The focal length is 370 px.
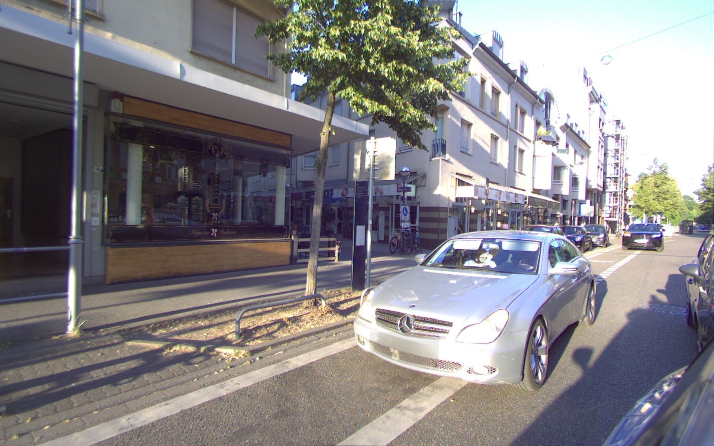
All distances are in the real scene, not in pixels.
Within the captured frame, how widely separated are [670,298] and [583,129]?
42.1 m

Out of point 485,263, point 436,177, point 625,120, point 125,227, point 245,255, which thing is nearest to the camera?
point 485,263

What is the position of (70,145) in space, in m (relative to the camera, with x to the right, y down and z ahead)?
(-6.76, -1.71, 8.86)

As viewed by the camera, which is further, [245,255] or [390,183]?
[390,183]

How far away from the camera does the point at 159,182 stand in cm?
1712

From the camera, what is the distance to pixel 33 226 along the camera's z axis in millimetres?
10608

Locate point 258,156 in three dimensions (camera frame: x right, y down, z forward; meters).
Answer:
(-2.45, -1.56, 9.64)

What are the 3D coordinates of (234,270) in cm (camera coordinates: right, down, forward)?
(-292, 124, 915)

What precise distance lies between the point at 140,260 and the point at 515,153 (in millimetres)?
23475

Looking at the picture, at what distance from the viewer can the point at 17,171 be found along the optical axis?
10375mm

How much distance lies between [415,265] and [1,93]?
7.17 metres

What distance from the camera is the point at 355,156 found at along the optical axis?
726cm

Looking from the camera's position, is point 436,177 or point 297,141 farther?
point 436,177

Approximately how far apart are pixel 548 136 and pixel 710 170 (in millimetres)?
55046

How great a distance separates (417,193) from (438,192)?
1.41 m

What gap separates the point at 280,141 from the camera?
33.6ft

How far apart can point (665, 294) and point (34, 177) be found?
52.5ft

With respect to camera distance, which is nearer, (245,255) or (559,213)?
(245,255)

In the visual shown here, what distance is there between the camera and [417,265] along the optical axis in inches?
187

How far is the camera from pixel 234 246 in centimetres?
921

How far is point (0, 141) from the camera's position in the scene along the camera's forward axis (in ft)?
33.1

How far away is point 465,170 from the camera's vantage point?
752 inches

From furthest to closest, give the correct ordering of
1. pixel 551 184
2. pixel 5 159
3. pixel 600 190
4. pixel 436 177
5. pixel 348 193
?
pixel 600 190, pixel 551 184, pixel 348 193, pixel 436 177, pixel 5 159
